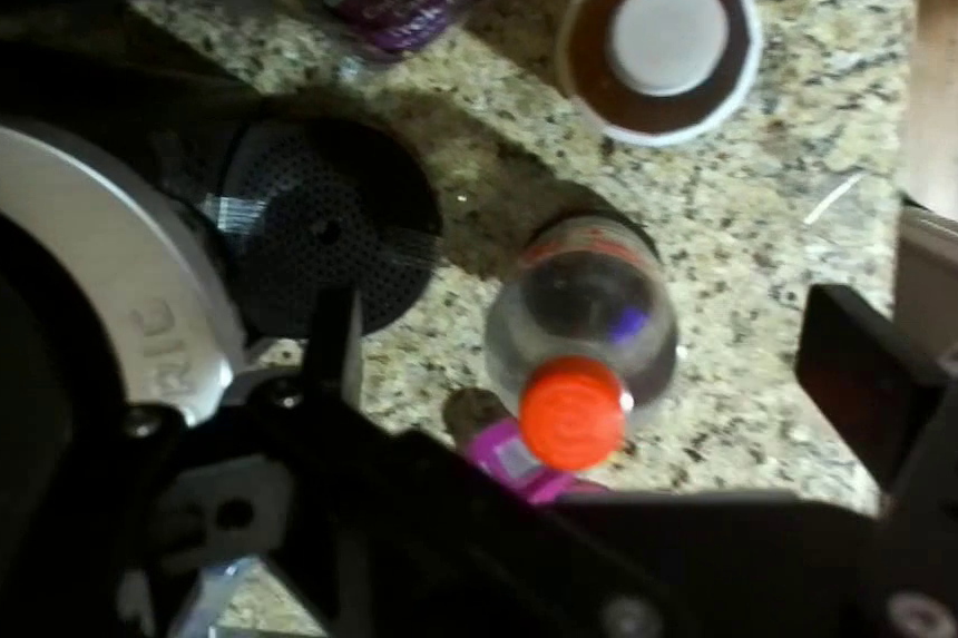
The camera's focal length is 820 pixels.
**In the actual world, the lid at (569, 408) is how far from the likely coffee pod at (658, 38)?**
Approximately 10.5 cm.

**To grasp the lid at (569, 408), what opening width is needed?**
Approximately 2.9 cm.

